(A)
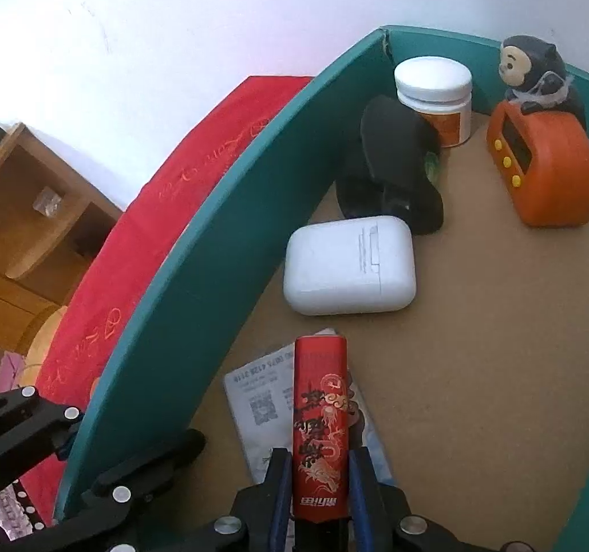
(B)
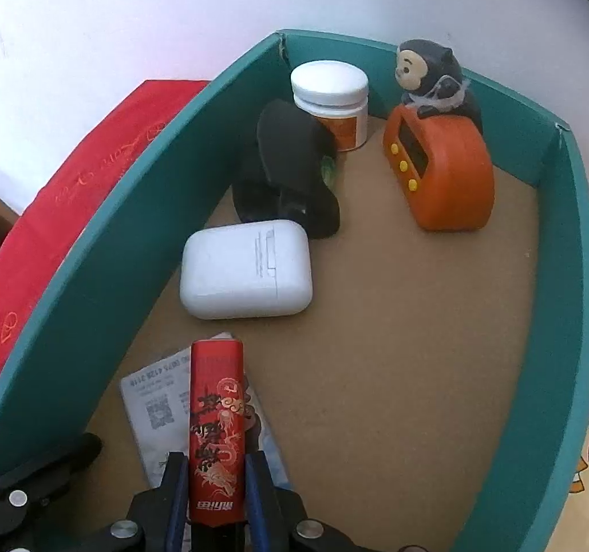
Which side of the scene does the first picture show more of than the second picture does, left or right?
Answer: left
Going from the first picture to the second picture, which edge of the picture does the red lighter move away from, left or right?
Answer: right
